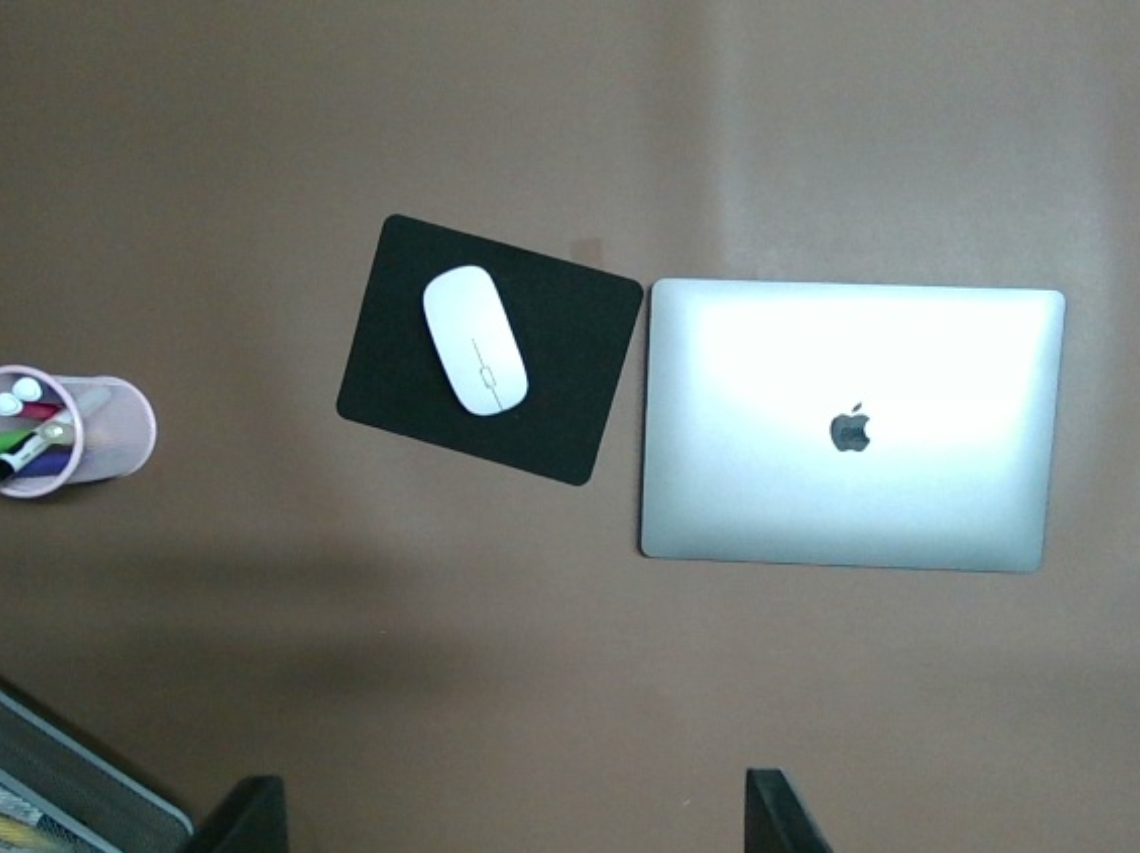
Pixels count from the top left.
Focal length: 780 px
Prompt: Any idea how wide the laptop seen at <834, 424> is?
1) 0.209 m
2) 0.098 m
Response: 1) 0.209 m

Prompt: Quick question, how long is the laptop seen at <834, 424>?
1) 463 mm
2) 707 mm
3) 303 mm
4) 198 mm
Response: 3) 303 mm

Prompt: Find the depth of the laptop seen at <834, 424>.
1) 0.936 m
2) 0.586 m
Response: 2) 0.586 m

